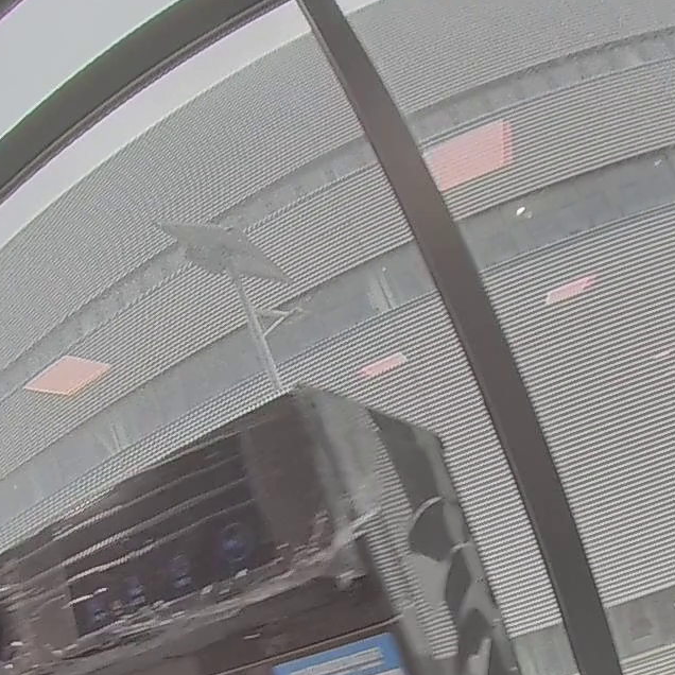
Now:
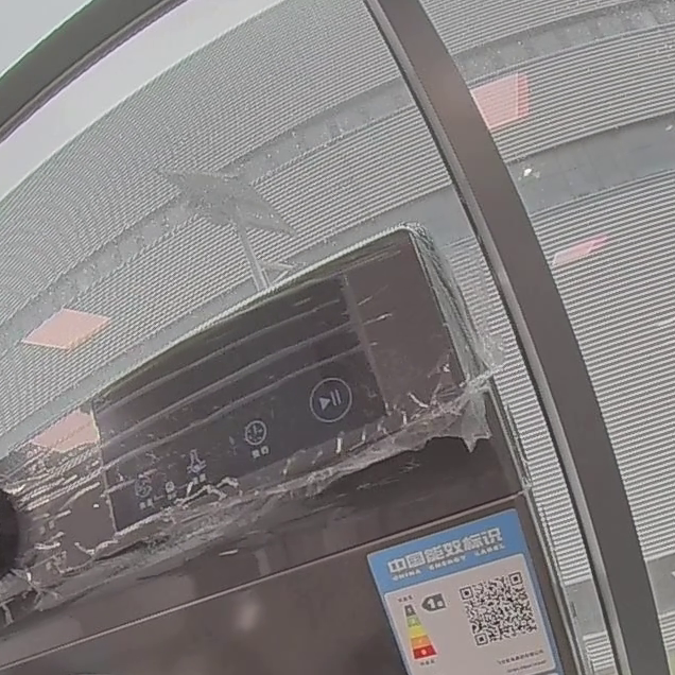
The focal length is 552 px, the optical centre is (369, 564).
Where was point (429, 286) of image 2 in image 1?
[309, 447]
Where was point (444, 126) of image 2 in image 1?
[400, 190]
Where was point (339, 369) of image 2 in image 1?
[241, 516]
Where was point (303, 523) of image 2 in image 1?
[220, 640]
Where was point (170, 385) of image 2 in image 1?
[114, 519]
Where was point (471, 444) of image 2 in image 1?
[346, 582]
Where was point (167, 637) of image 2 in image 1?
out of view
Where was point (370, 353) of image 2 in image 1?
[265, 504]
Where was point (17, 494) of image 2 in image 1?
out of view
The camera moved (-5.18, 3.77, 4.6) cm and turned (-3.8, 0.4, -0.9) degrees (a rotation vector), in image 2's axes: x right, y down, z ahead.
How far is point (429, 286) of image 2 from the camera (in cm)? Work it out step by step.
In image 1: (309, 447)
Lens distortion: too large to triangulate
Estimated depth ≈ 20.4 cm
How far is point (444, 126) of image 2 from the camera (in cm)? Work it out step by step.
In image 1: (400, 190)
Lens distortion: too large to triangulate
Estimated depth ≈ 72.8 cm
